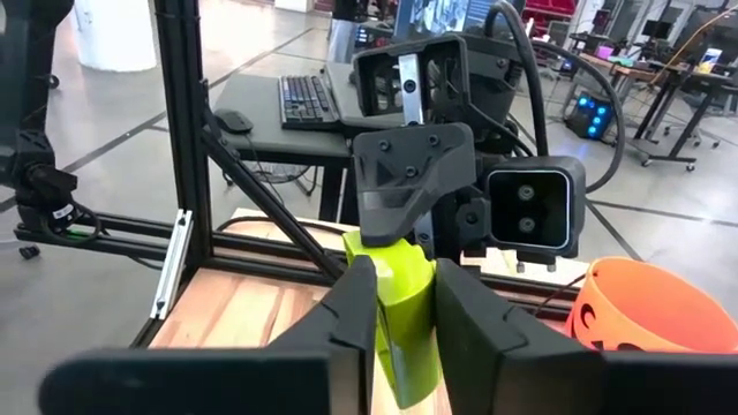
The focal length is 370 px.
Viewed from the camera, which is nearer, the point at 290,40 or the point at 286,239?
the point at 286,239

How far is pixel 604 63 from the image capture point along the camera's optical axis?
4601 millimetres

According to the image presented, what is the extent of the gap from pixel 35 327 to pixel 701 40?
5324 millimetres

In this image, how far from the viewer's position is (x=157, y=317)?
50.3 centimetres

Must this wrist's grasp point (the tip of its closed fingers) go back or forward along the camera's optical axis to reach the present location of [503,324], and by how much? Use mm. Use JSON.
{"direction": "back", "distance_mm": 43}

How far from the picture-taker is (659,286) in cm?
54.8

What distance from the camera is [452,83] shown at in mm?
199

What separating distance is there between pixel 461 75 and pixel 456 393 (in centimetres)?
15.7

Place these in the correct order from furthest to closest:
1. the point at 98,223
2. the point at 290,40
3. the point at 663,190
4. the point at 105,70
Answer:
the point at 290,40, the point at 105,70, the point at 663,190, the point at 98,223

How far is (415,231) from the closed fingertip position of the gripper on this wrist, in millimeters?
106

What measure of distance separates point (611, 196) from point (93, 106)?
4.430 metres

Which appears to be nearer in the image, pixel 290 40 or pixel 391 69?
pixel 391 69

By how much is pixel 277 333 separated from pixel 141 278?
1.442 m

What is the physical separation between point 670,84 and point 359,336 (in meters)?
5.072

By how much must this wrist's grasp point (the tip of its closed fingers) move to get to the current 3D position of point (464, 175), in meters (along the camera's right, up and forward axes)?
(0.035, 0.035, 0.072)

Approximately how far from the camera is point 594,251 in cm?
248.2

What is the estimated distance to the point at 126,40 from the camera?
3.617 metres

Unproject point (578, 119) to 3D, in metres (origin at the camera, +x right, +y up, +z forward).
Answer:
(2.591, 1.113, 4.609)

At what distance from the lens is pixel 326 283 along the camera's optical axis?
60.7 centimetres

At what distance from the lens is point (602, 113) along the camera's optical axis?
14.177 feet

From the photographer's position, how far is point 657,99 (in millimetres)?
4091

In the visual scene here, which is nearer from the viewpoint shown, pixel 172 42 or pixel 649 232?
pixel 172 42

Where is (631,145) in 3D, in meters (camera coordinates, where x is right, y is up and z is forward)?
(3.065, 0.741, 4.340)

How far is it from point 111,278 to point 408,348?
1909mm

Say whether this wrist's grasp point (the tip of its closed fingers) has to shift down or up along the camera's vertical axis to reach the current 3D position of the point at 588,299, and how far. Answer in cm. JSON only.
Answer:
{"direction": "down", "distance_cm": 10.6}

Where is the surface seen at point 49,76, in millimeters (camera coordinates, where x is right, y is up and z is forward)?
(-453, 188, 526)

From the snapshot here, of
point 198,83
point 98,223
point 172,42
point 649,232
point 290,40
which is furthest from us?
point 290,40
